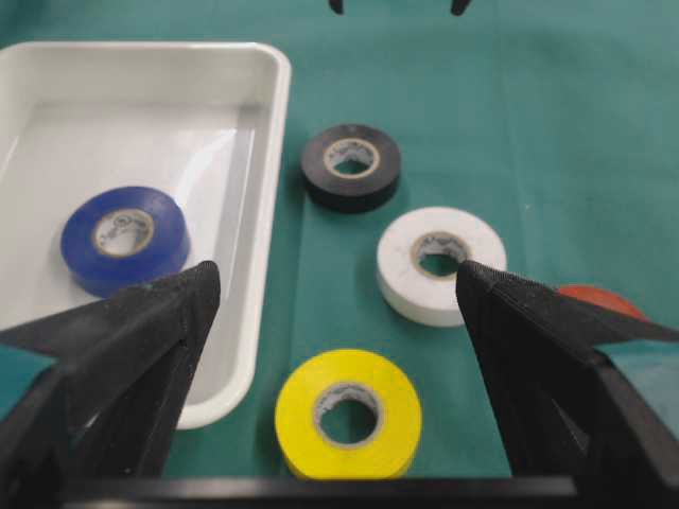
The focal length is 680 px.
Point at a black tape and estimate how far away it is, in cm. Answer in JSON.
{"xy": [362, 191], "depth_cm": 43.6}
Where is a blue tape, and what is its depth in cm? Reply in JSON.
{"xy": [102, 270], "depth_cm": 39.4}
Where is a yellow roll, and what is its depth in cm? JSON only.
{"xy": [337, 375], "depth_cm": 35.6}
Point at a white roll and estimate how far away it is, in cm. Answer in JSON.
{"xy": [422, 296], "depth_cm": 38.5}
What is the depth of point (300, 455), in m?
0.331
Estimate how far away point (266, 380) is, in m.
0.377
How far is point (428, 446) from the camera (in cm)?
35.1
